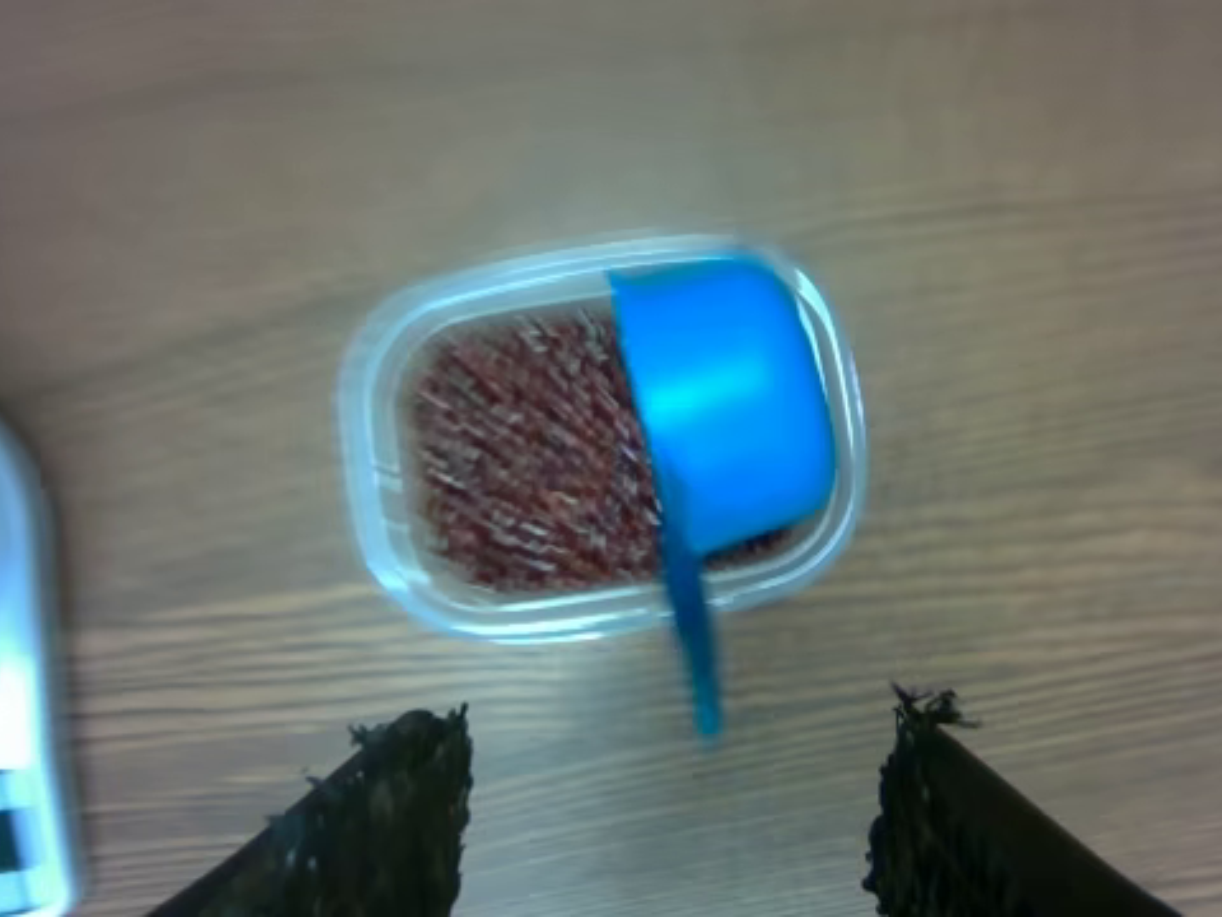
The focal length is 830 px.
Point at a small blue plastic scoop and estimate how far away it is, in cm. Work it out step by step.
Pixel: (711, 332)
Edges: (664, 504), (834, 472)
Size in the image = √((834 − 664)² + (504 − 472)²) = 173 px
Actual size ≈ 4.9 cm
Depth = focal length × actual size ÷ size in the image = 830 × 4.9 ÷ 173 = 23.5 cm
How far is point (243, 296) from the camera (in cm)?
33.0
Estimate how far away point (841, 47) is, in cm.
34.2
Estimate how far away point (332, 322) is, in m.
0.33
